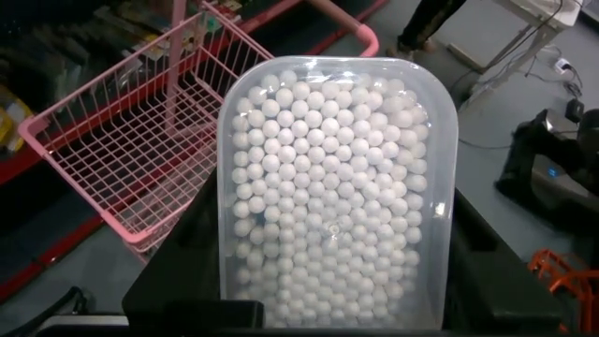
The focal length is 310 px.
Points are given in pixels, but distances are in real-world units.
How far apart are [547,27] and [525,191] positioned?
78.9cm

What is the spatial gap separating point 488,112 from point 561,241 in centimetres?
81.9

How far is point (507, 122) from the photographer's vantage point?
190.0 centimetres

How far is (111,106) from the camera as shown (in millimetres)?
808

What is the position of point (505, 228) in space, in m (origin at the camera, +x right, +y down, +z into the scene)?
(1.091, 0.306, 1.567)

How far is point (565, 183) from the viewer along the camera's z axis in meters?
1.473

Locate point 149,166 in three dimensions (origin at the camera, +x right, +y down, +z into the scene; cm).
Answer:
(-56.5, -1.4, 116.9)

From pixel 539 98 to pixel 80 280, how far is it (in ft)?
9.112

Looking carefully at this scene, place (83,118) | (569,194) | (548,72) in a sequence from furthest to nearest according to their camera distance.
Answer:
(548,72) → (569,194) → (83,118)

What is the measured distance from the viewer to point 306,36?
5.348 feet

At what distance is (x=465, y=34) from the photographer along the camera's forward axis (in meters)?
2.145

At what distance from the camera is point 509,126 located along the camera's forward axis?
6.185ft

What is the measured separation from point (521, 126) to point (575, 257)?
76.9 centimetres

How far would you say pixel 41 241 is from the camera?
3.295ft

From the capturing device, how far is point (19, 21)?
766 millimetres

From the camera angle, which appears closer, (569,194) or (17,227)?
(17,227)

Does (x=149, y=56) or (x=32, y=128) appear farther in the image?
(x=149, y=56)
